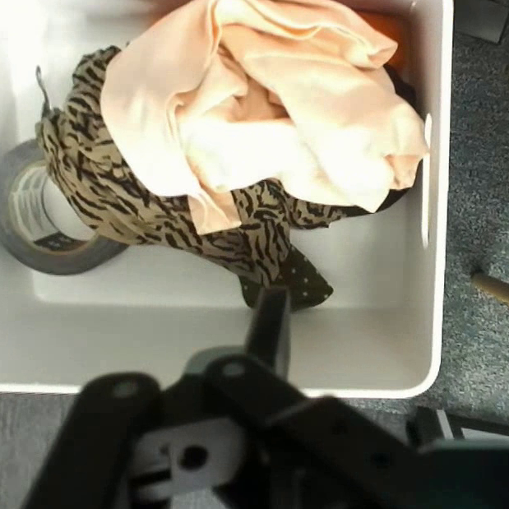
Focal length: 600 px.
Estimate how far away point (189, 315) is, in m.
0.567
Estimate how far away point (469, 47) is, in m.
1.162
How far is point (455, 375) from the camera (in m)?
1.301
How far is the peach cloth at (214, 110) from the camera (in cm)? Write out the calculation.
Real size ≈ 19.7 cm
Opposite edges: (106, 125), (392, 87)
Apparent size = sqrt((392 - 106)^2 + (125 - 87)^2) = 289 px
Depth = focal length * real size / apparent size = 600 * 19.7 / 289 = 40.9 cm
